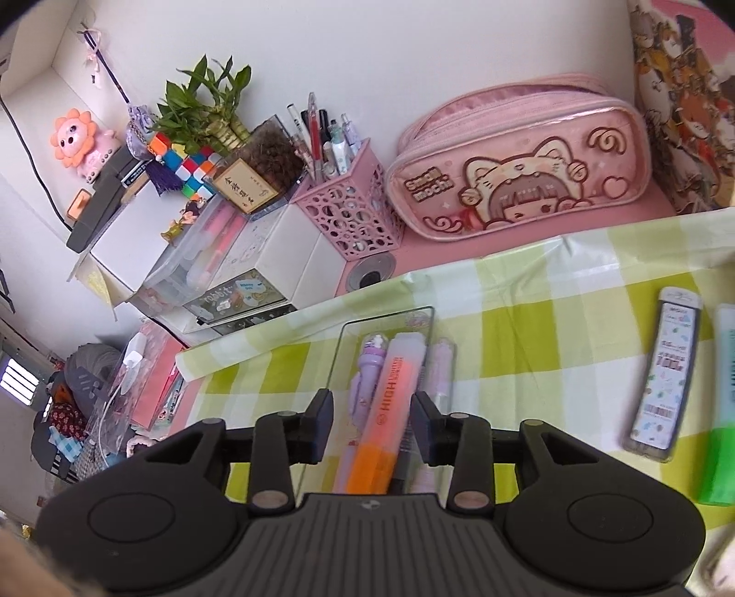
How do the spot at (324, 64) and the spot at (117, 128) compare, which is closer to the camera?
spot at (324, 64)
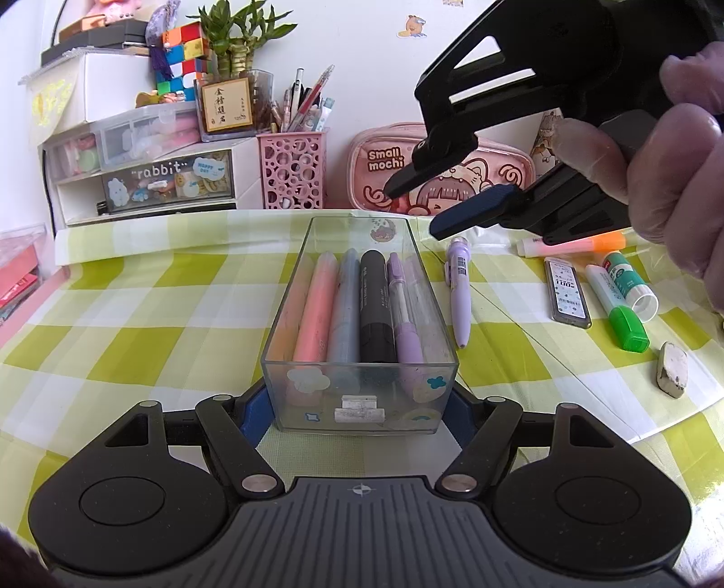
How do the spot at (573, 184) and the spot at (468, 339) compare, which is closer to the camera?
spot at (573, 184)
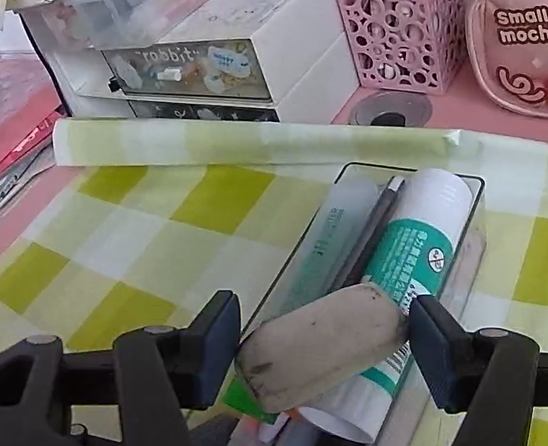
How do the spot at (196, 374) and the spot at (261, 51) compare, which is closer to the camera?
spot at (196, 374)
